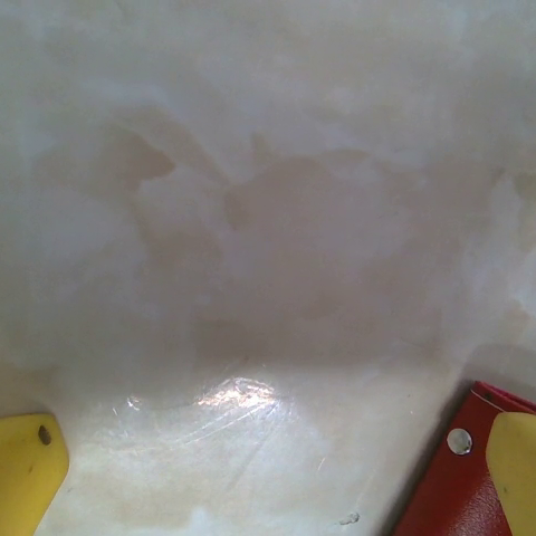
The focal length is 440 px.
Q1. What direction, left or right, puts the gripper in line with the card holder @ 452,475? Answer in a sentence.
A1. In this image, the card holder @ 452,475 sits on the gripper's right.

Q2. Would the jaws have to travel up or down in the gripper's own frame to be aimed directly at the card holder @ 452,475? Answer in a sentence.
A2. For pointing at the card holder @ 452,475, the required vertical shift in the end effector's frame is down.

